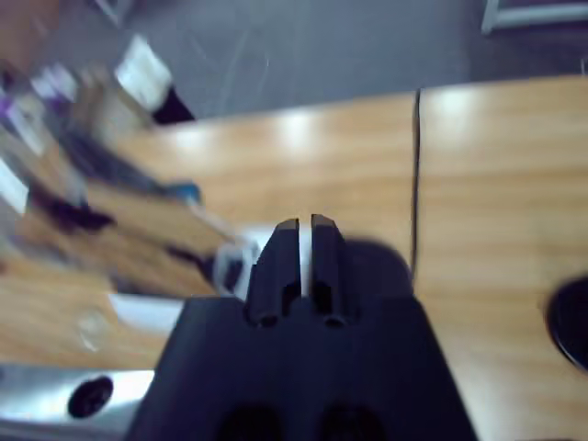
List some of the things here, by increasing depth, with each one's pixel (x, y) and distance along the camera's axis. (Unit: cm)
- black round object: [567, 318], 30.2 cm
- white metal frame: [495, 17], 128.2 cm
- white paper: [142, 74], 140.3 cm

